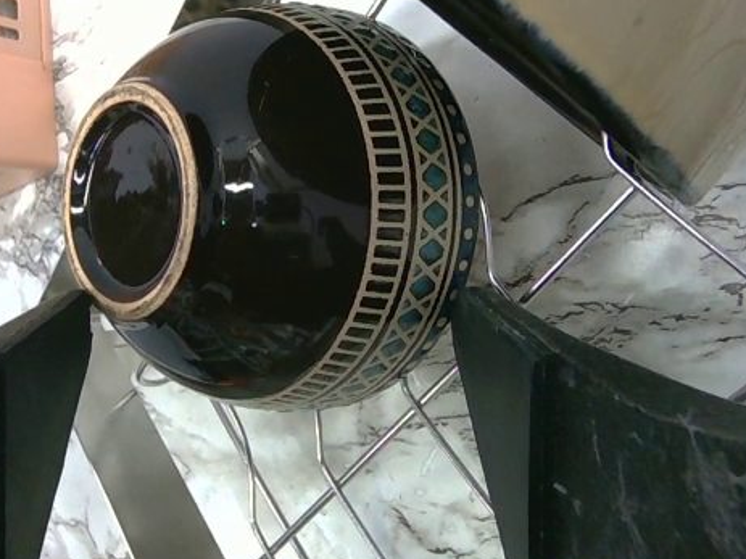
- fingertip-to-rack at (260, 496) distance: 153 mm
